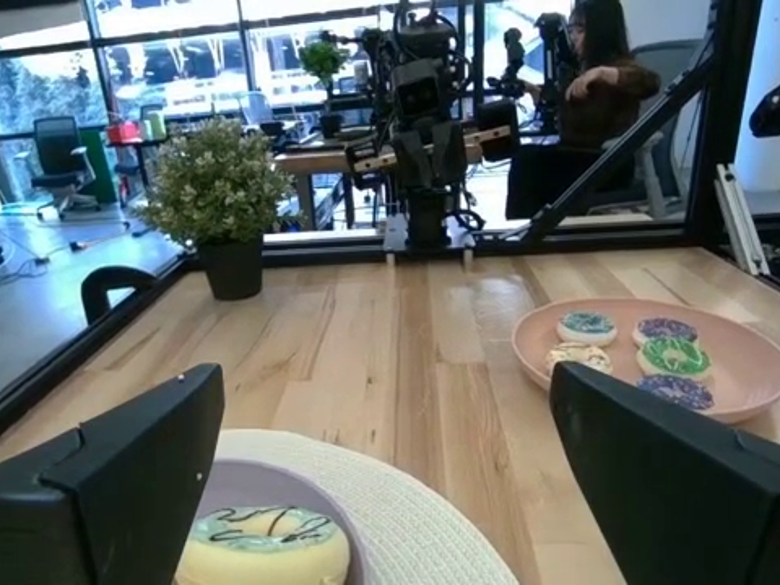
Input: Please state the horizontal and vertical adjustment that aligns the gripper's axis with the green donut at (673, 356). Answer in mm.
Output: right 242, then down 124
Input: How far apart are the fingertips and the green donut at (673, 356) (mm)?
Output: 380
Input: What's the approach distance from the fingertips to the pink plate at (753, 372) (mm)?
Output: 248
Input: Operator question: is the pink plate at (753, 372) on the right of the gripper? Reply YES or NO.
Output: YES.
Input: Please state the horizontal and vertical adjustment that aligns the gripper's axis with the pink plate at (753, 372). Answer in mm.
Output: right 292, then down 128
